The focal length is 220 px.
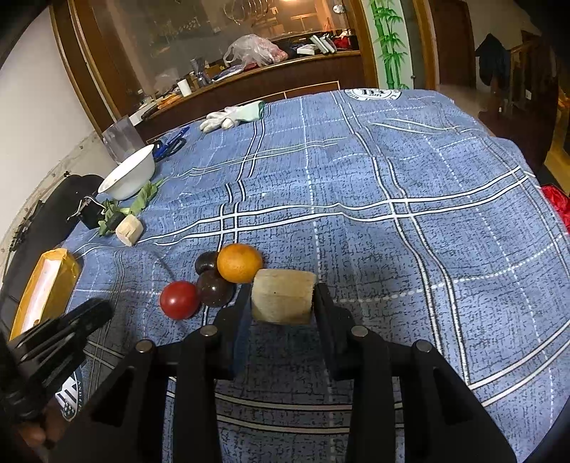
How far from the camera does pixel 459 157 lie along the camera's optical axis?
0.555 ft

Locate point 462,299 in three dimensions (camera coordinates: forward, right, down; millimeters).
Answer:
(98, 114, 41)

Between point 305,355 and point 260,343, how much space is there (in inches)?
1.18

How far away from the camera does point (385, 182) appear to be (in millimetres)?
184

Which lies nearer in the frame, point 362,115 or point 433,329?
point 433,329

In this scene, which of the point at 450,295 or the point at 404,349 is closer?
the point at 404,349

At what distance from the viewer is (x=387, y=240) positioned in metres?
0.145

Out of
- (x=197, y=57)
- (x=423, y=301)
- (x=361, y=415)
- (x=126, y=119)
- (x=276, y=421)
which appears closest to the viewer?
(x=361, y=415)

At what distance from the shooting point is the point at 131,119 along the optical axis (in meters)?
0.756

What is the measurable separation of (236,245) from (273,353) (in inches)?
2.99

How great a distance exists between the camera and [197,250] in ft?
0.646

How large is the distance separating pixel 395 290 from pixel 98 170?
1.728m

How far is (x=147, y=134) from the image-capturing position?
0.815 metres

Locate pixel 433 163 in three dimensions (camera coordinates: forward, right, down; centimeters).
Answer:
(18.0, 15.7, -7.5)

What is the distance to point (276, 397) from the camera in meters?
0.100

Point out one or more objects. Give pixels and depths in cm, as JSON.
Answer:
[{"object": "worktop", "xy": [392, 178], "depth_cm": 18.5}, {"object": "tan block", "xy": [283, 296], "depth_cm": 10.2}, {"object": "tomato", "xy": [179, 300], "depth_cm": 13.9}]

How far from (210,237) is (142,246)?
101mm

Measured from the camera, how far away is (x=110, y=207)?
29.2 centimetres
